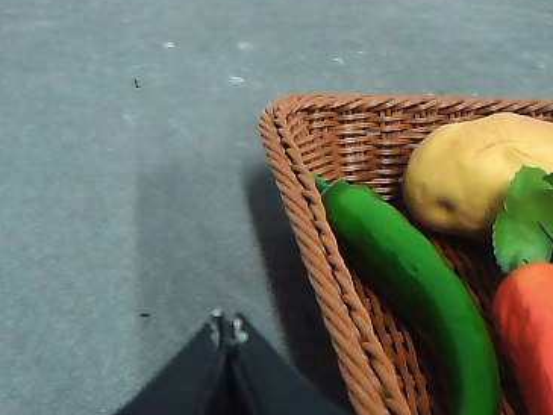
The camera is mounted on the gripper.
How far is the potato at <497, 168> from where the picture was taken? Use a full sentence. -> The camera is separated from the potato at <497, 168> by 32.0 cm.
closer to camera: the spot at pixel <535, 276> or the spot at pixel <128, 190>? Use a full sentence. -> Of the two, the spot at pixel <535, 276> and the spot at pixel <128, 190>, the one nearest the camera is the spot at pixel <535, 276>.
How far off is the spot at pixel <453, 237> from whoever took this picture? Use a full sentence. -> The depth of the spot at pixel <453, 237> is 35.6 cm.
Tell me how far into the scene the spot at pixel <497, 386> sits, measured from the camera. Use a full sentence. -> In camera coordinates, the spot at pixel <497, 386> has a depth of 24.7 cm.
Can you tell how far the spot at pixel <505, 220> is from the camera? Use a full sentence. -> From the viewpoint of this photo, the spot at pixel <505, 220> is 30.0 cm away.
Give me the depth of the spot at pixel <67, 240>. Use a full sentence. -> The spot at pixel <67, 240> is at a depth of 34.0 cm.
